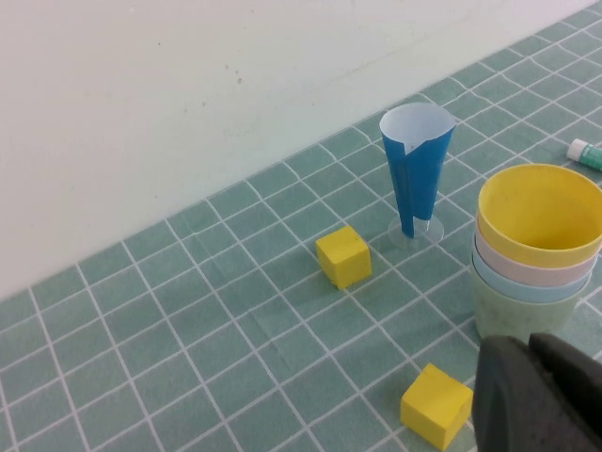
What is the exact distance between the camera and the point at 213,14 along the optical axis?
550 millimetres

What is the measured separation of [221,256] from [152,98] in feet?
0.560

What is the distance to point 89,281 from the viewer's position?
59.2 cm

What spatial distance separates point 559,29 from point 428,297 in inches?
20.72

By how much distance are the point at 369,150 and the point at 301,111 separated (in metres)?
0.093

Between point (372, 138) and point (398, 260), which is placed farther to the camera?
point (372, 138)

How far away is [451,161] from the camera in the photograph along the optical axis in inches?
25.42

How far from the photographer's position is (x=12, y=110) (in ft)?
1.639

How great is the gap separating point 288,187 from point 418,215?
180 millimetres

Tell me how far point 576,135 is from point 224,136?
39.3cm

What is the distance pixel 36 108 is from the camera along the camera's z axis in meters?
0.509

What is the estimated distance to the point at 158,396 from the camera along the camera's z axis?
0.482 meters

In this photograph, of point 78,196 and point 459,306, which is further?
point 78,196

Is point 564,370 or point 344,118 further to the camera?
point 344,118

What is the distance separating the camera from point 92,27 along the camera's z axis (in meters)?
0.496

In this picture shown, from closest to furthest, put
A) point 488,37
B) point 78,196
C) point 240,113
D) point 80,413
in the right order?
point 80,413 → point 78,196 → point 240,113 → point 488,37

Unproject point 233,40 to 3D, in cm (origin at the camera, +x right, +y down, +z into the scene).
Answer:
(-7.0, -19.3, 57.7)

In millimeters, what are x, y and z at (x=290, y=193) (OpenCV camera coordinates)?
(-15, -44, 648)

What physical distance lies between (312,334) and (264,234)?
0.472 feet

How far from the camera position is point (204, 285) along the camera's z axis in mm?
565

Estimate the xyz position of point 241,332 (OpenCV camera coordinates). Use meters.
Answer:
(-0.056, 0.091, 0.517)

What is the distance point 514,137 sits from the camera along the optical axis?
0.660 m

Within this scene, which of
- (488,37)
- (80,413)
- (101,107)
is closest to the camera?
(80,413)
